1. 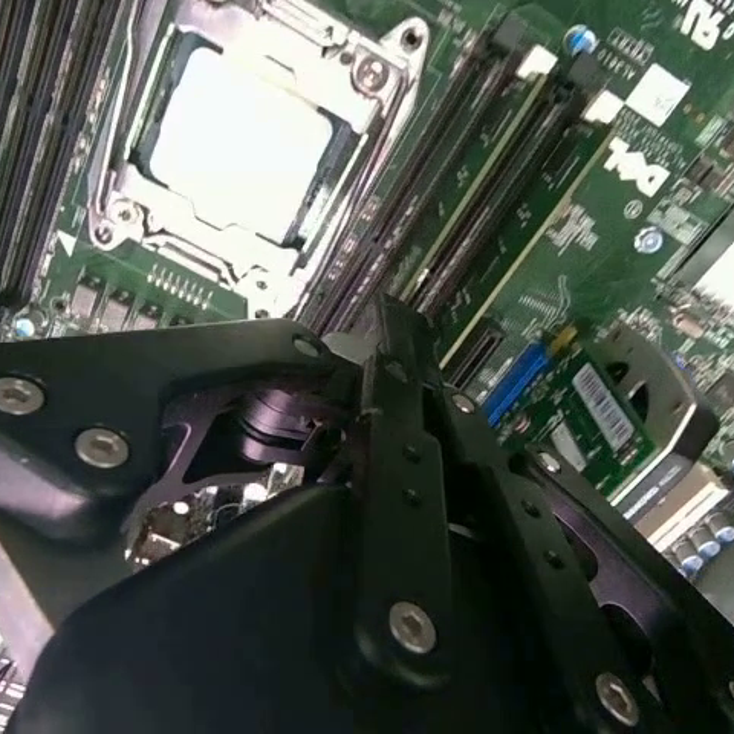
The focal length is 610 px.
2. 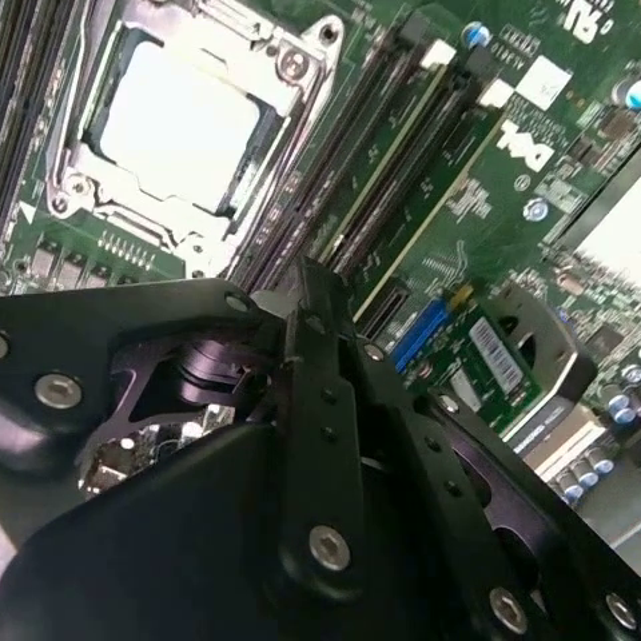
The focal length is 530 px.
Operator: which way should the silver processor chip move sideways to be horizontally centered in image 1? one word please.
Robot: right
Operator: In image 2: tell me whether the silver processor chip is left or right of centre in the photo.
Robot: left
